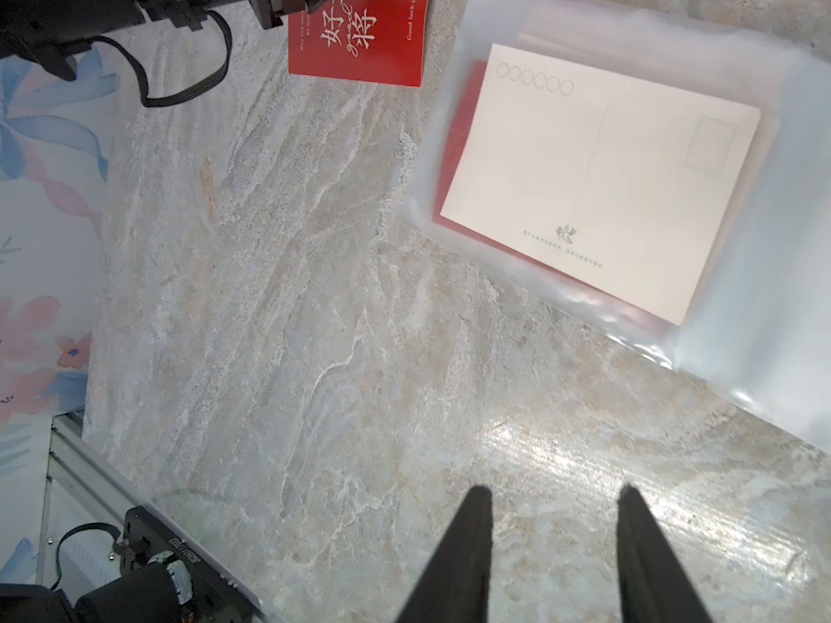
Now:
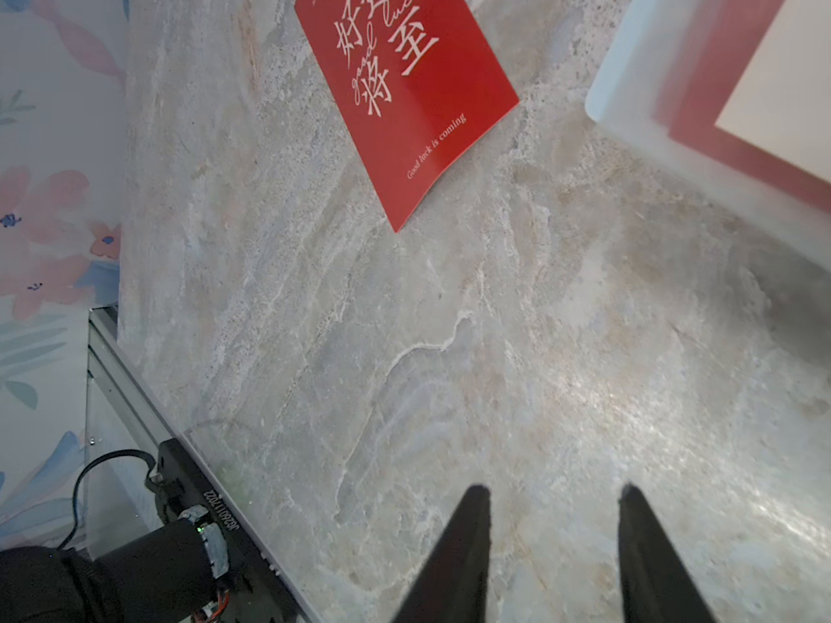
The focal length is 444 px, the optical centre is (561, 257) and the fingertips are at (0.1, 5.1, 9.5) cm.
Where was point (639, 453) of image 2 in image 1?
[454, 392]
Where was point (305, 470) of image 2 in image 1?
[256, 486]
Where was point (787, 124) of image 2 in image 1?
[466, 211]
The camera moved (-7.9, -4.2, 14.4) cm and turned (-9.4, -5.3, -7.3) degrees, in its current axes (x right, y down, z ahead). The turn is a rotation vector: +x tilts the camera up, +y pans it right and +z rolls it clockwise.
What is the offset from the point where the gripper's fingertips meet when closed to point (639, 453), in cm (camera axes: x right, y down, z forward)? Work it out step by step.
Same point in image 1: (454, 392)
Lens distortion: small
Corrected for the turn = (454, 392) rotated by (9.4, 5.3, 7.3) degrees = (488, 303)
Shift in x = 488 - 639 = -151 px
Pixels from centre = 488 - 561 = -73 px
Depth = (focal length × move right - pixels from centre × move ahead) / shift = (444 × (-7.9) - (-73) × 14.4) / (-151) = (-3507.6 - (-1051.2)) / (-151) = -2456.4 / (-151) = 16.3 cm
Right of the camera ≈ 2.9 cm
Down from the camera ≈ 6.7 cm
Offset = (right, down, depth) - fingertips = (2.9, 6.7, 16.3) - (0.1, 5.1, 9.5) = (2.8, 1.6, 6.8) cm
Would the fingertips close on that exact spot? no
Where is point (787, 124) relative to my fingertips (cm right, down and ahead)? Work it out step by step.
Same point in image 1: (466, 211)
Lens distortion: small
Corrected for the turn = (466, 211) rotated by (9.4, 5.3, 7.3) degrees = (517, 127)
Shift in x = 517 - 787 = -270 px
Pixels from centre = 517 - 561 = -44 px
Depth = (focal length × move right - pixels from centre × move ahead) / shift = (444 × (-7.9) - (-44) × 14.4) / (-270) = (-3507.6 - (-633.6)) / (-270) = -2874 / (-270) = 10.6 cm
Right of the camera ≈ 5.4 cm
Down from the camera ≈ -3.0 cm
Offset = (right, down, depth) - fingertips = (5.4, -3.0, 10.6) - (0.1, 5.1, 9.5) = (5.3, -8.1, 1.1) cm
Would the fingertips close on that exact spot? no
